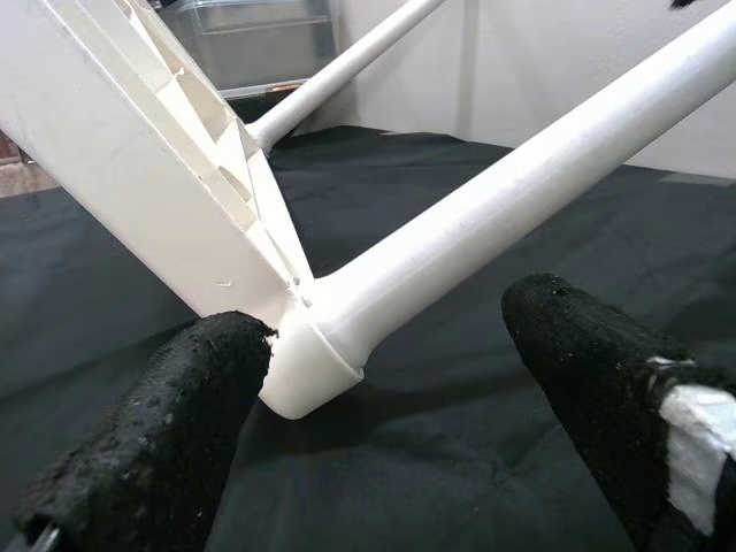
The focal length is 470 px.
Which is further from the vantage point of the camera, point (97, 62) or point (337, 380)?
point (337, 380)

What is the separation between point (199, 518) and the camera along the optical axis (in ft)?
0.224

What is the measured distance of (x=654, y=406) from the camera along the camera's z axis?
0.202 feet

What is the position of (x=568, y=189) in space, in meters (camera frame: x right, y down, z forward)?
(0.078, -0.034, 0.186)

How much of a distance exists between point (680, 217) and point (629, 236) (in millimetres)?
65

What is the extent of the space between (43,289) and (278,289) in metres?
0.284

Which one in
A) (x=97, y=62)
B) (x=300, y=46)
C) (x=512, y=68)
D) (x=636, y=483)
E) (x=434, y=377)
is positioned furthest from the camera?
(x=300, y=46)

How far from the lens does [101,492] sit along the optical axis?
0.178 feet

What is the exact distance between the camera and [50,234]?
49.0 centimetres

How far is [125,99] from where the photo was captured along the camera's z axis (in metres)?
0.144

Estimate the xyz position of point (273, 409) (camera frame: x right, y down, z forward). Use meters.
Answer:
(-0.043, 0.058, 0.202)

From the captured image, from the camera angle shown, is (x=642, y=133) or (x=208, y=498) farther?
(x=642, y=133)

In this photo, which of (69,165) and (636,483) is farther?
(69,165)

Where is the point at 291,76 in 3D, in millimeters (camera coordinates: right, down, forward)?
(-150, -364, 855)

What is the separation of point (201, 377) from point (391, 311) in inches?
4.56

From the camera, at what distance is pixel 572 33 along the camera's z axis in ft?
1.920

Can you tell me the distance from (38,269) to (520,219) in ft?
1.343

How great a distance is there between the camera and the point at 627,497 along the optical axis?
6.9 centimetres

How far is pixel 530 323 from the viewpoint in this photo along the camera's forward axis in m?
0.095

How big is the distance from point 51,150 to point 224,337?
0.367 ft

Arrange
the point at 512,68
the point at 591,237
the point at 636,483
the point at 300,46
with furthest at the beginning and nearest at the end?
the point at 300,46 > the point at 512,68 > the point at 591,237 > the point at 636,483

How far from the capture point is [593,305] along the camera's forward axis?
0.081m

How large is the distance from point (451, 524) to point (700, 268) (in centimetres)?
25.9
